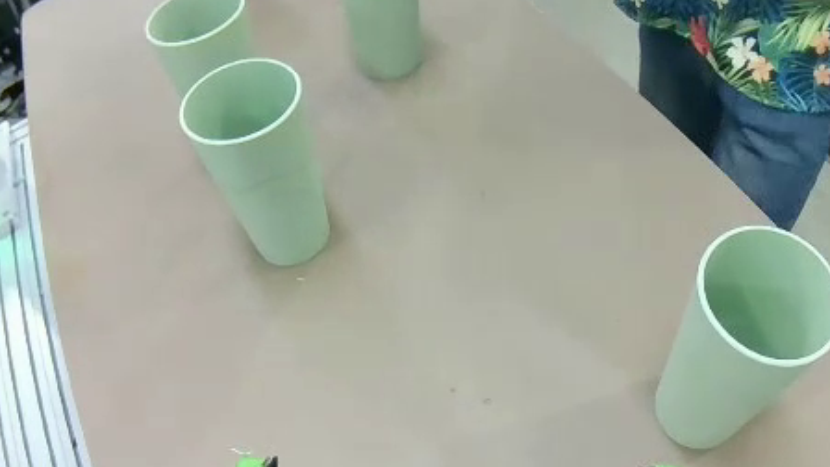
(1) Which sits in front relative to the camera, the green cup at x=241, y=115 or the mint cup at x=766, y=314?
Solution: From the camera's viewpoint, the closer of the green cup at x=241, y=115 and the mint cup at x=766, y=314 is the mint cup.
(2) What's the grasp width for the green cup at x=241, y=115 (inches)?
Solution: The green cup at x=241, y=115 has a width of 3 inches.
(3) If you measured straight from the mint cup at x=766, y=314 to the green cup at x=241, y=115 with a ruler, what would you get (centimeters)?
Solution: Taking depth into account, the mint cup at x=766, y=314 and the green cup at x=241, y=115 are 40 centimeters apart.
